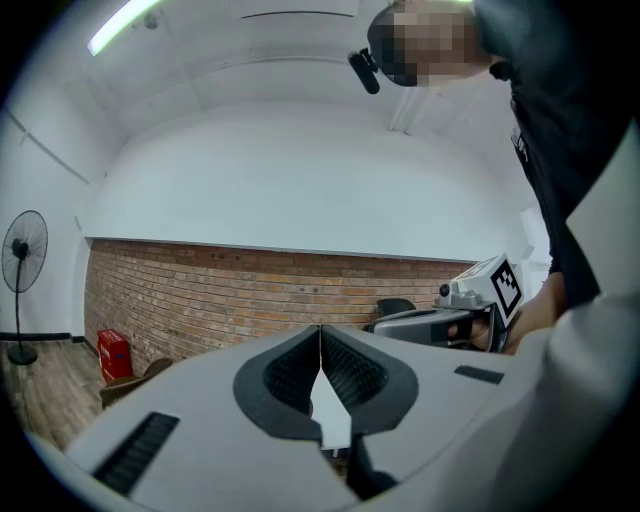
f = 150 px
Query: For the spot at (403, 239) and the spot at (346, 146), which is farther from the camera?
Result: The spot at (346, 146)
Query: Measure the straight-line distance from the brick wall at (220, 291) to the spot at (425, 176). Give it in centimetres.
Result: Approx. 187.4 cm
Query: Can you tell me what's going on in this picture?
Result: A wide-angle view from a gripper shows its dark jaws in front, a person in dark clothing holding a device with a black-and-white square marker on the right, and a room with a brick and white wall and a standing fan.
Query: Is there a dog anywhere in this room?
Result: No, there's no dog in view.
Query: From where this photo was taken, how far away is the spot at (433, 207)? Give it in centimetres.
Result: Approx. 102.3 cm
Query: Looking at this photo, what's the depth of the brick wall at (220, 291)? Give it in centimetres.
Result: Approx. 88.2 cm
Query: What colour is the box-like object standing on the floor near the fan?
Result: It is red.
